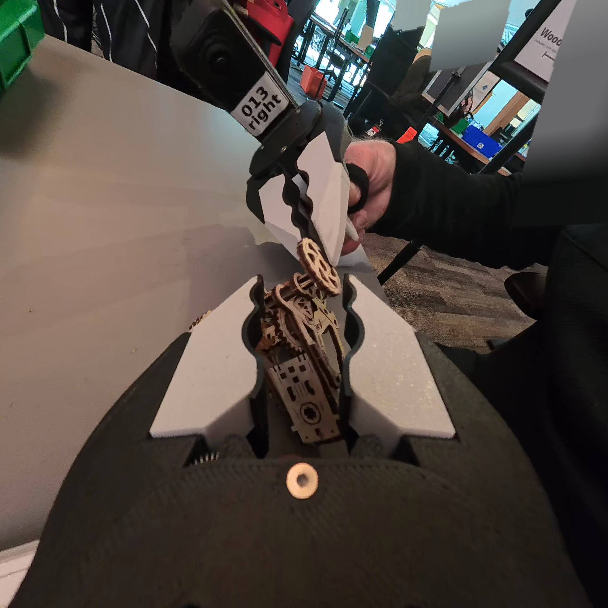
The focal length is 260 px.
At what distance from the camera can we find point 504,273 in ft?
9.284

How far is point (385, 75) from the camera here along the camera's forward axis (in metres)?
2.092

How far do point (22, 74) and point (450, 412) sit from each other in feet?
1.478

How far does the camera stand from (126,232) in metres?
0.198

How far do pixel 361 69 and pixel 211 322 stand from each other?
564.1cm

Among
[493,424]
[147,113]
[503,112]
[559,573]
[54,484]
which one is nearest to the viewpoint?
[559,573]

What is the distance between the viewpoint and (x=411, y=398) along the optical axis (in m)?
0.069

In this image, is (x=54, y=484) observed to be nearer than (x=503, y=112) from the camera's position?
Yes

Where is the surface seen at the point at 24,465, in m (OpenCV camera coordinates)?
(-0.118, 0.068, 0.108)

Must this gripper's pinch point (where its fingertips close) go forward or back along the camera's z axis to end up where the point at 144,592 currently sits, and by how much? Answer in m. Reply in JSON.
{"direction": "back", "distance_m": 0.114}

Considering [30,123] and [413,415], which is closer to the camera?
[413,415]

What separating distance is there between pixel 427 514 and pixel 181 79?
8.618ft

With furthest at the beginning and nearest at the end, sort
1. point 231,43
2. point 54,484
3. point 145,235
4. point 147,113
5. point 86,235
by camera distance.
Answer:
point 147,113
point 145,235
point 86,235
point 231,43
point 54,484

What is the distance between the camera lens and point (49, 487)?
107 millimetres

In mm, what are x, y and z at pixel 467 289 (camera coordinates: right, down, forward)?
(1388, -120, 2165)

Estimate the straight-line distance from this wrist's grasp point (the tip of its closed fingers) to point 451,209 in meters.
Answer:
0.203

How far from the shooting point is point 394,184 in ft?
0.773

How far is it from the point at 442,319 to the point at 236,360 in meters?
1.881

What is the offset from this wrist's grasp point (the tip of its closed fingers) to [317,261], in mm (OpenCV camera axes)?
(7, -6, -22)

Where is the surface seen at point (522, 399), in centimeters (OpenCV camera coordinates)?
(19.8, 8.6, 23.1)

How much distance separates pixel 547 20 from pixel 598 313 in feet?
1.672

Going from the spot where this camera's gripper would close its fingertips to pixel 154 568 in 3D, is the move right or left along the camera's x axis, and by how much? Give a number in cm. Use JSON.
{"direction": "left", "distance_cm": 2.3}

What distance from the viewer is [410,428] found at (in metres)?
0.062

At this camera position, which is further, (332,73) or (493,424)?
(332,73)

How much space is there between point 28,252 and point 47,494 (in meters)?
0.139

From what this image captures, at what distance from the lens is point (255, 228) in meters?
0.271

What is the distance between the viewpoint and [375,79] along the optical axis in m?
2.086
